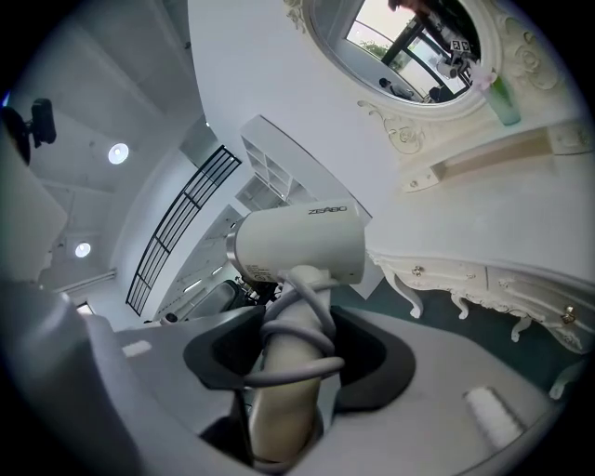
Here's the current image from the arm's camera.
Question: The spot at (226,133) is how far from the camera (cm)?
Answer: 194.3 cm

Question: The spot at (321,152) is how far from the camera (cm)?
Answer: 94.5 cm

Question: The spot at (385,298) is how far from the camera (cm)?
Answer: 103.8 cm

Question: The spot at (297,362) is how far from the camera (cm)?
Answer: 6.5 cm

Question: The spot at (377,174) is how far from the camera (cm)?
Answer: 72.6 cm

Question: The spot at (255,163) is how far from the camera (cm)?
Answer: 157.0 cm

